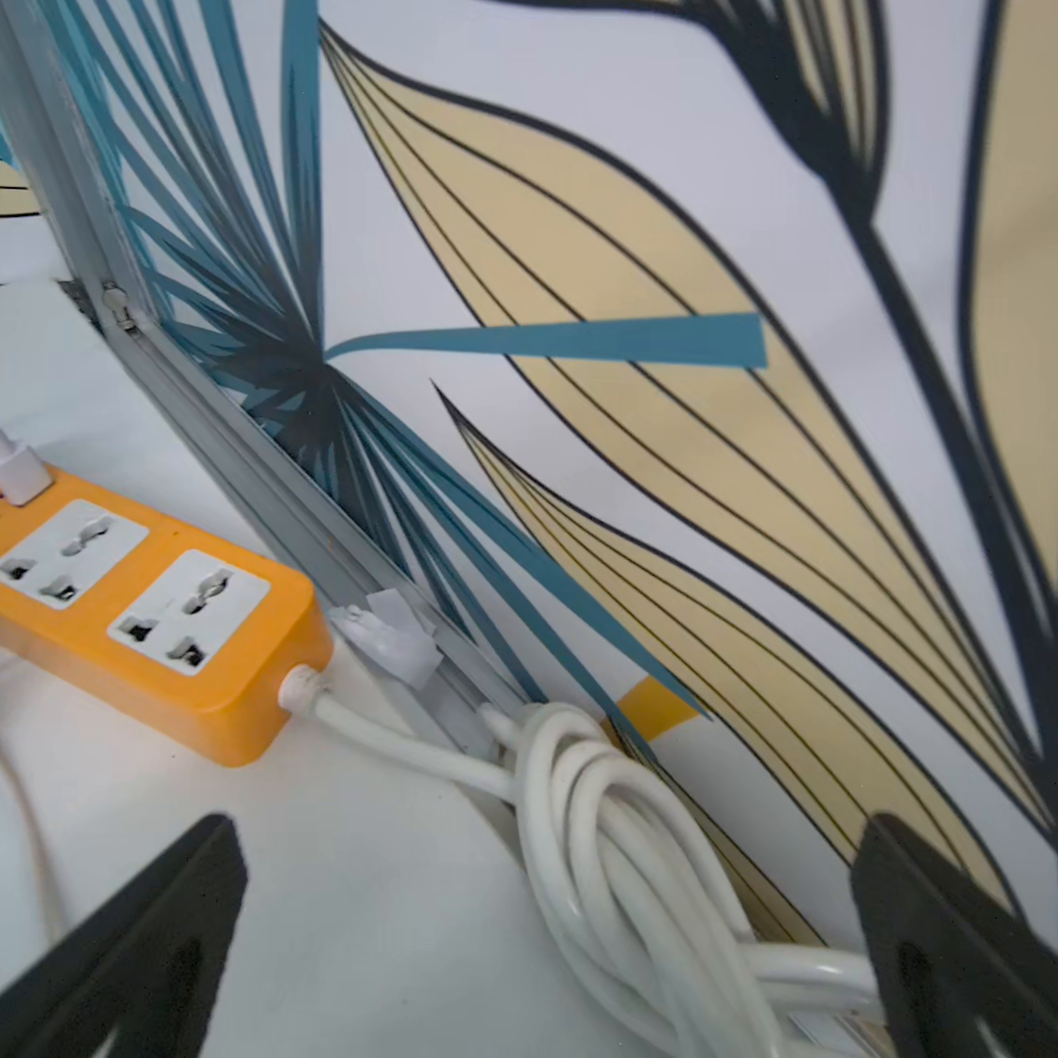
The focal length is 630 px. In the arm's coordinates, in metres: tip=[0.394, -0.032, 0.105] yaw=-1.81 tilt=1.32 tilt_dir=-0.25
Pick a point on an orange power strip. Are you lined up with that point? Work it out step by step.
Orange power strip: pixel (94, 595)
Going straight down, the gripper lands at: (533, 1015)
Error right in the picture ≈ -0.140 m
Error up in the picture ≈ 0.088 m
Picture right, in the arm's axes = (cos(yaw), sin(yaw)) = (cos(-1.81), sin(-1.81)) = (-0.237, -0.972)
Picture up, in the arm's axes = (-sin(yaw), cos(yaw)) = (0.972, -0.237)
Move = error right × picture right + error up × picture up = -0.140 × (-0.237, -0.972) + 0.088 × (0.972, -0.237) = (0.119, 0.115) m
New position = tip + move = (0.394, -0.032) + (0.119, 0.115) = (0.513, 0.083) m
Length of the move = √(0.119² + 0.115²) = 0.165 m
Lined up (within 0.02 m)? 0.165 ≥ 0.02, so no
